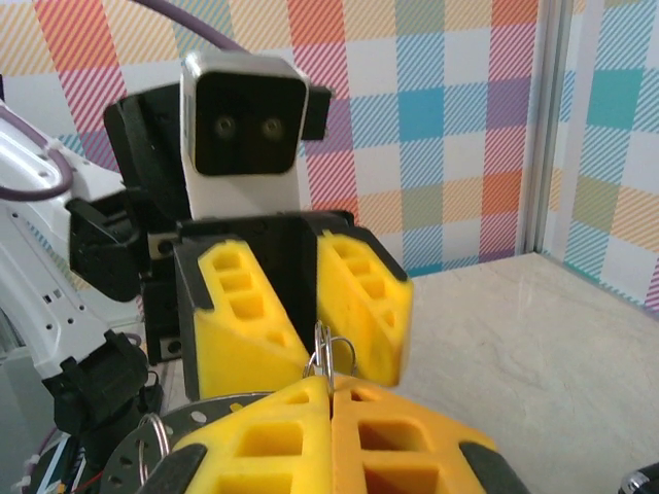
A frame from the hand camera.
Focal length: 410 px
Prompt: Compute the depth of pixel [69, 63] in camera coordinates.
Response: 23.1 inches

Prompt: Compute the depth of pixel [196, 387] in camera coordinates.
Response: 5.0 inches

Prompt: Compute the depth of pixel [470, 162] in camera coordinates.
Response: 30.9 inches

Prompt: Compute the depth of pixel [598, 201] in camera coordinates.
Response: 27.6 inches

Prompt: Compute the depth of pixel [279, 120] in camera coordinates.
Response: 6.2 inches

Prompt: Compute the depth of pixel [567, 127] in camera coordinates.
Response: 29.1 inches

